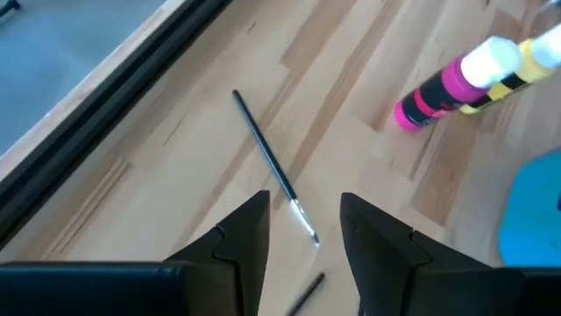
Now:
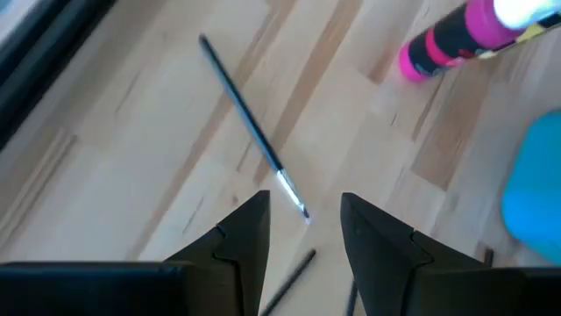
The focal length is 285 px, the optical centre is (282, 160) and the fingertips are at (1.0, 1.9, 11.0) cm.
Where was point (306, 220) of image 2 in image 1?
[316, 245]
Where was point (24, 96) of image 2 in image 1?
[99, 131]
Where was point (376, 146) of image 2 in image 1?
[378, 183]
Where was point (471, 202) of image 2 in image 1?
[468, 238]
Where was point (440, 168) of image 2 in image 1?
[437, 206]
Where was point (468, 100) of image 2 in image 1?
[458, 147]
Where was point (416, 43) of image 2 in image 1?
[408, 98]
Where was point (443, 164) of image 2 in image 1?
[439, 202]
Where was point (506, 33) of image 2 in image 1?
[474, 91]
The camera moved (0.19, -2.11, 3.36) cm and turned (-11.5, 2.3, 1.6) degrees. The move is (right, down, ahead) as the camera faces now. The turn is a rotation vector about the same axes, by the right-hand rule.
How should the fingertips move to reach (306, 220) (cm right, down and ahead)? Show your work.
Match in image 1: (316, 245)
Lens distortion: small
With the camera's turn undone = (316, 245) rotated by (11.5, -2.3, -1.6) degrees = (305, 184)
Parallax in y = 184 − 220 = -36 px
Pixels from centre = 184 − 160 = 24 px
Depth = (focal length × move down − pixels from centre × move ahead) / parallax = (285 × (-2.11) − 24 × 3.36) / (-36) = (-601.35 − 80.64) / (-36) = -681.99 / (-36) = 18.9 cm
Right of the camera = (x − centre x) × depth / focal length = (306 − 282) × 18.9 / 285 = 1.6 cm
Down from the camera = (y − centre y) × depth / focal length = (220 − 160) × 18.9 / 285 = 4.0 cm
From the fingertips = (right, down, depth) − fingertips = (1.6, 4.0, 18.9) − (1.0, 1.9, 11.0) = (0.6, 2.1, 7.9) cm
Between the fingers? no
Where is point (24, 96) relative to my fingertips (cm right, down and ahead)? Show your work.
Match in image 1: (99, 131)
Lens distortion: small
With the camera's turn undone = (99, 131) rotated by (11.5, -2.3, -1.6) degrees = (73, 75)
Parallax in x = 73 − 24 = 49 px
Pixels from centre = 73 − 282 = -209 px
Depth = (focal length × move right − pixels from centre × move ahead) / parallax = (285 × 0.19 − (-209) × 3.36) / 49 = (54.15 − (-702.24)) / 49 = 756.39 / 49 = 15.4 cm
Right of the camera ≈ -14.1 cm
Down from the camera ≈ -3.5 cm
From the fingertips = (right, down, depth) − fingertips = (-14.1, -3.5, 15.4) − (1.0, 1.9, 11.0) = (-15.1, -5.4, 4.4) cm
Between the fingers? no
